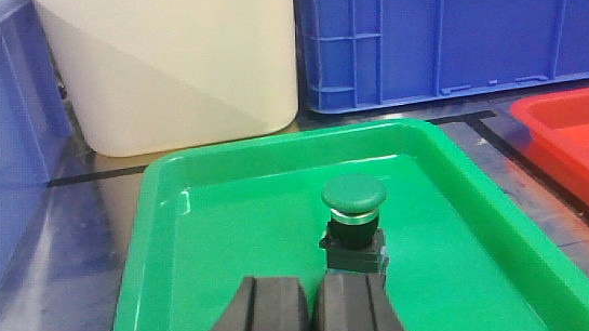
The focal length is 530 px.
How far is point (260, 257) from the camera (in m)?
0.381
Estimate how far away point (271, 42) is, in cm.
50.8
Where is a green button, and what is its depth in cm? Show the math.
Position in the image: (347, 194)
Edge pixels: (322, 194), (386, 194)
Size in pixels = 386 - 322 = 64 px
True size ≈ 3.6 cm
Depth = focal length * true size / size in pixels = 530 * 3.6 / 64 = 29.8 cm
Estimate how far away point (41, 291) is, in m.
0.369
